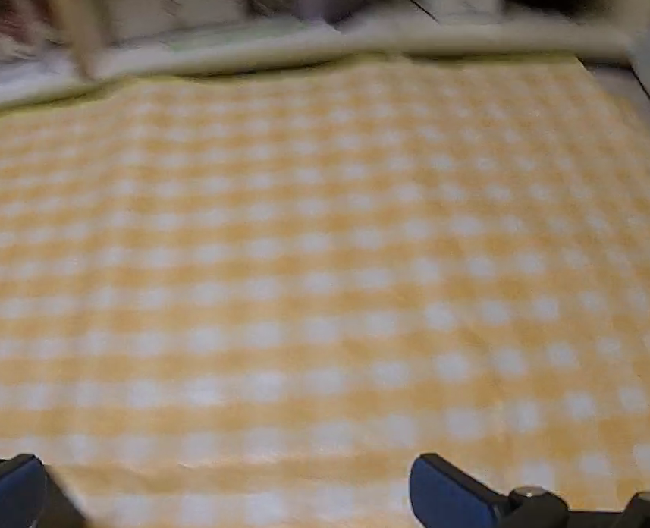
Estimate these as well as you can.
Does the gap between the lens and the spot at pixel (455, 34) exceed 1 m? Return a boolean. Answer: False
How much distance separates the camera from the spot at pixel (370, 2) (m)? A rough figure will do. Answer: Its depth is about 0.70 m.
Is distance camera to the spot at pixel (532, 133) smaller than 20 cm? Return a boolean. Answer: False
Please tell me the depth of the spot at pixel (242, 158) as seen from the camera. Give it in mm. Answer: That's 507 mm.
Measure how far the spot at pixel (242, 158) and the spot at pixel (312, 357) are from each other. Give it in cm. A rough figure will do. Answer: Roughly 22 cm.
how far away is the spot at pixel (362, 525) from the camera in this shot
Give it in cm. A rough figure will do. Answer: 28 cm, roughly.
